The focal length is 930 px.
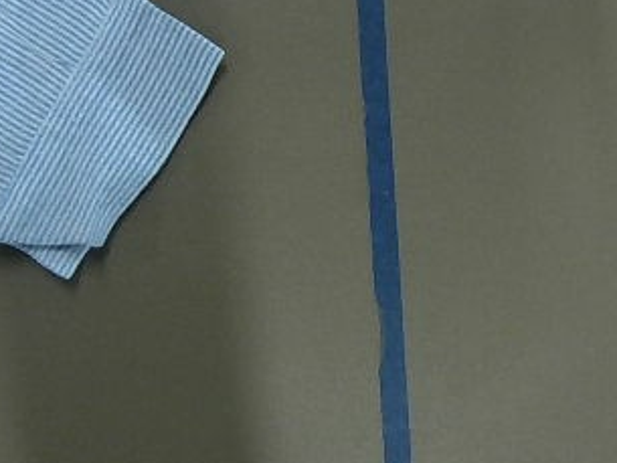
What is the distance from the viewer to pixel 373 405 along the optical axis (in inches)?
13.66

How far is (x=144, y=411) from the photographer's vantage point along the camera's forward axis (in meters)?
0.352

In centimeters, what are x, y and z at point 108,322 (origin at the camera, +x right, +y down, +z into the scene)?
(-7.3, 3.3, 35.0)

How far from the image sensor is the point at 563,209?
13.21 inches

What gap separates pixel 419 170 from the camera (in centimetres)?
33.7

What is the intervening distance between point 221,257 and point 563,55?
14.4 centimetres

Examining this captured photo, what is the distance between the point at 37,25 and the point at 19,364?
125mm

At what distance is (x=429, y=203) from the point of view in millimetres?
338

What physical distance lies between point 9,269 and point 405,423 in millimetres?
156

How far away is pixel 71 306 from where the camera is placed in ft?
1.151

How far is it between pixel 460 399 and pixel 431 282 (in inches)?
1.73

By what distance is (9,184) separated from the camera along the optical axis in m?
0.336

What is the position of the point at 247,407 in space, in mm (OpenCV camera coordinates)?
(-22, 64, 350)

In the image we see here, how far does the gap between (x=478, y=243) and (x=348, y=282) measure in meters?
0.049

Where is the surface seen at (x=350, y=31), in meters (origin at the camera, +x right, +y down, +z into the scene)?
(0.015, -0.072, 0.333)

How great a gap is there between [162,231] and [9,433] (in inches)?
3.70

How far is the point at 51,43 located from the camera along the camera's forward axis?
0.337 m

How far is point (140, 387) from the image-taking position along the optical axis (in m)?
0.352
